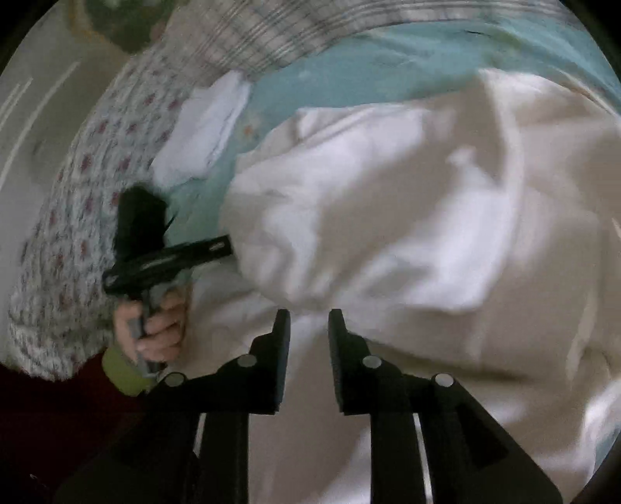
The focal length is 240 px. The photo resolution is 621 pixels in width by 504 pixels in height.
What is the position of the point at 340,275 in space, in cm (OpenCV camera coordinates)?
(2.5, 1.6, 19.1)

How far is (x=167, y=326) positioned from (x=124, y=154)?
1.994 ft

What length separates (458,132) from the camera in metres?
0.161

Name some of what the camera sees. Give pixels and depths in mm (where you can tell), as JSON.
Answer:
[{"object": "flower-patterned quilt", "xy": [77, 186]}, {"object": "small white folded cloth", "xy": [205, 124], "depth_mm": 497}]

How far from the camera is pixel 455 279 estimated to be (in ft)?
0.466

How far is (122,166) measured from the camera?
0.496 meters

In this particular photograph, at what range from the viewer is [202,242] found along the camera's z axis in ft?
0.622

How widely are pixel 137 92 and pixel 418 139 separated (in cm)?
79.7

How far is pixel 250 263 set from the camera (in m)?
0.231

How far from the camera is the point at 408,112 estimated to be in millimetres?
199

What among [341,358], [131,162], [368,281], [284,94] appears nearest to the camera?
[341,358]

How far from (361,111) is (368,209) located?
127 mm

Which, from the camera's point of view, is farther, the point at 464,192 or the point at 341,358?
the point at 464,192

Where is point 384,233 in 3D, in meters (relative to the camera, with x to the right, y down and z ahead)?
(0.060, -0.017, 0.181)

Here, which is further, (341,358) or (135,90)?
(135,90)

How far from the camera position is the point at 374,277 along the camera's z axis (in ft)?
0.570

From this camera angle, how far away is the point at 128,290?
169mm

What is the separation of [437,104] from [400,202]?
0.126 meters
